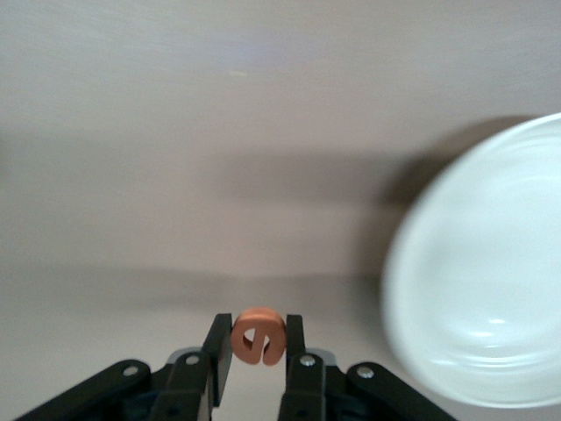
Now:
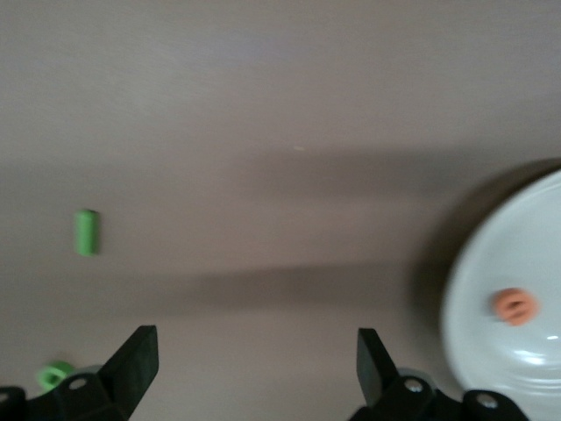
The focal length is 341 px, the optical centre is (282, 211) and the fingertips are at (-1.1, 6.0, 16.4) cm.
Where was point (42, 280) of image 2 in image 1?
out of view
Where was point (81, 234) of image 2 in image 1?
out of view
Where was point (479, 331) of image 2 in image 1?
[423, 321]
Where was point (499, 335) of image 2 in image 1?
[442, 322]
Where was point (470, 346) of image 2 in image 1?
[413, 334]
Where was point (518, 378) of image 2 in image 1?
[459, 356]
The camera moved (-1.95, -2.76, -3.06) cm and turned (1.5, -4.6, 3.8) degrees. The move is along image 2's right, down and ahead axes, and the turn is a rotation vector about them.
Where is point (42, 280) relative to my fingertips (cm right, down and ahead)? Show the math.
Same point in image 1: out of view, so can't triangulate
Depth ≈ 24.7 cm
Right of the camera ≈ -17.7 cm
Down from the camera ≈ 5.0 cm
From the fingertips = (right, down, depth) - fingertips = (-17.7, 5.0, 24.7) - (-1.1, 6.0, 16.4) = (-16.6, -1.0, 8.3) cm
If I closed now, would that point be between the fingertips? no
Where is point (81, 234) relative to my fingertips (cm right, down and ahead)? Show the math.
Same point in image 1: out of view, so can't triangulate
Depth ≈ 22.8 cm
Right of the camera ≈ -13.6 cm
Down from the camera ≈ 1.5 cm
From the fingertips = (right, down, depth) - fingertips = (-13.6, 1.5, 22.8) - (-1.1, 6.0, 16.4) = (-12.5, -4.5, 6.4) cm
If I closed now, would that point be between the fingertips? no
